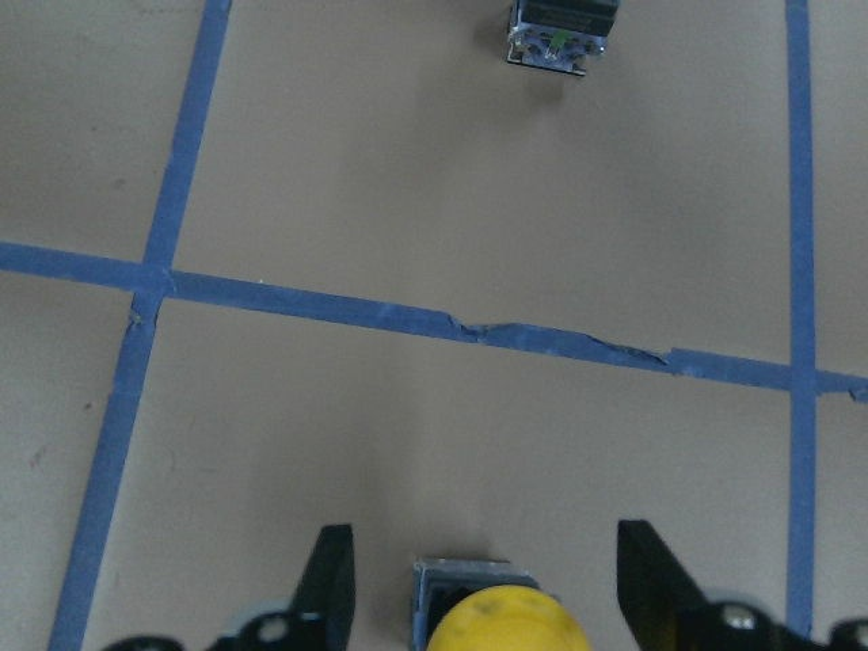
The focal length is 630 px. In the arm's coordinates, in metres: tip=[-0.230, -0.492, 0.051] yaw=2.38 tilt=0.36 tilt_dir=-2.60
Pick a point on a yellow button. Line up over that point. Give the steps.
Yellow button: pixel (502, 617)
Where the gripper would land: (459, 541)
Gap right in the image ≈ -0.001 m
Gap up in the image ≈ -0.009 m
Image right, in the arm's axes = (cos(yaw), sin(yaw)) = (cos(2.38), sin(2.38)) = (-0.724, 0.690)
Image up, in the arm's axes = (-sin(yaw), cos(yaw)) = (-0.690, -0.724)
Move = gap right × image right + gap up × image up = -0.001 × (-0.724, 0.690) + (-0.009) × (-0.690, -0.724) = (0.007, 0.006) m
New position = tip + move = (-0.230, -0.492) + (0.007, 0.006) = (-0.223, -0.486) m
Length of the move = √(0.007² + 0.006²) = 0.009 m
Lined up to begin with (within 0.02 m)? 0.009 < 0.02, so yes
